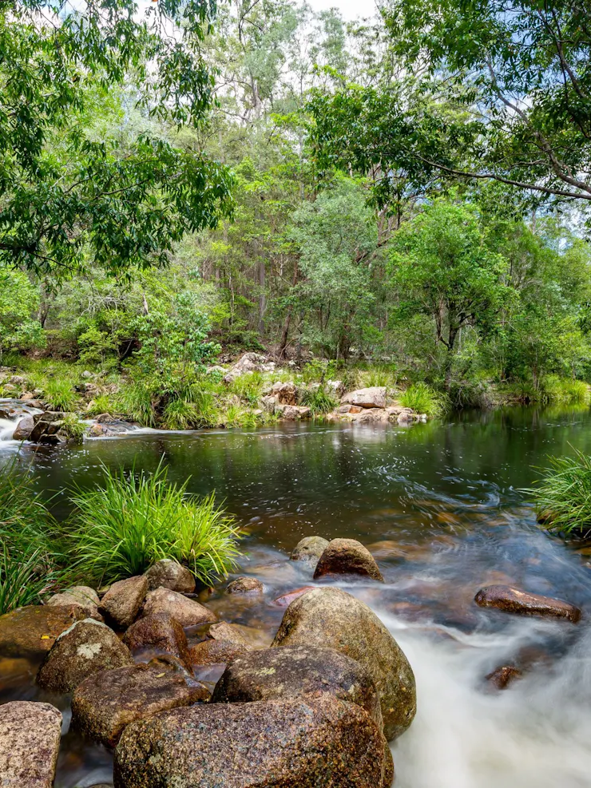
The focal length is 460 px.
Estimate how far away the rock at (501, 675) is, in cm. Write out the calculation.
Endpoints: (492, 685), (515, 666)
Real span ≈ 22.8 cm
Span in the image = √((515 - 492)² + (685 - 666)²) = 30 px
Depth = focal length · real span / span in the image = 460 · 22.8 / 30 = 349.6 cm
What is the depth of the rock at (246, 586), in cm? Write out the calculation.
Endpoints: (226, 586), (262, 583)
Real span ≈ 37.2 cm
Span in the image = √((262 - 226)² + (586 - 583)²) = 36 px
Depth = focal length · real span / span in the image = 460 · 37.2 / 36 = 475.3 cm
